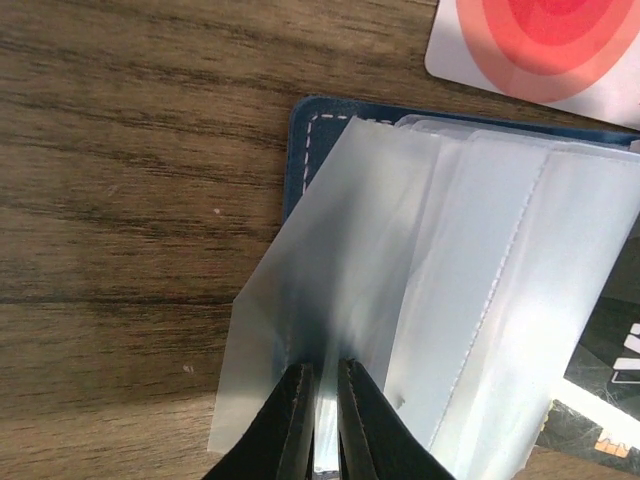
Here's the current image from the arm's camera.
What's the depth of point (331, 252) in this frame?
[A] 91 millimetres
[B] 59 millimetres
[A]
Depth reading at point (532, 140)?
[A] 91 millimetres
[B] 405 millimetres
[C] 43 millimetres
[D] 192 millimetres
[A]
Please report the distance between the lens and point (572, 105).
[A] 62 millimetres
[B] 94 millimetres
[B]
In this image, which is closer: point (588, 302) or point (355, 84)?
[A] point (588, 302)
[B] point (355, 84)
[B]
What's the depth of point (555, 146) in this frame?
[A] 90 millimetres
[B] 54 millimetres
[A]
